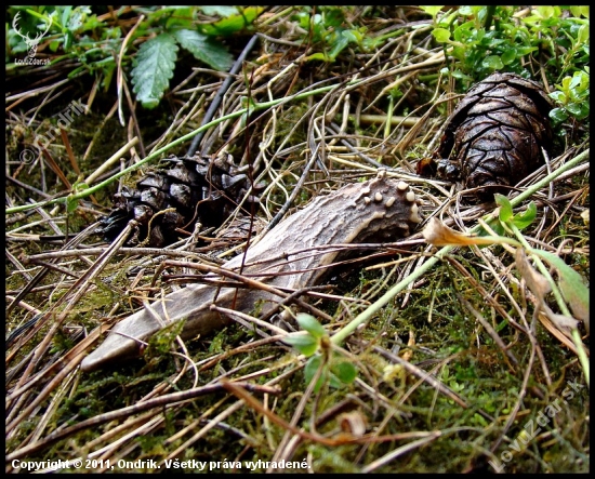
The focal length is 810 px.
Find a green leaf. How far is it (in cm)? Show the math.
Location: (154, 69)
Opposite edges: (144, 106), (164, 34)
Size in pixels = √((164 - 144)² + (106 - 34)²) = 75 px
Physical size ≈ 2.9 cm
Depth = focal length × physical size / size in pixels = 810 × 2.9 / 75 = 31.3 cm
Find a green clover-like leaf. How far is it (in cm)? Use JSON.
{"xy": [303, 343], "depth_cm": 18.6}
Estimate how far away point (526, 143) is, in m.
0.245
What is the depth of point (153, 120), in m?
0.324
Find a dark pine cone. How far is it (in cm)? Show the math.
Location: (180, 194)
Opposite edges: (97, 231), (245, 174)
Size in pixels = √((245 - 97)² + (231 - 174)²) = 159 px
Physical size ≈ 5.3 cm
Depth = focal length × physical size / size in pixels = 810 × 5.3 / 159 = 27.0 cm
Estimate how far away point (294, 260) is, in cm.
22.4
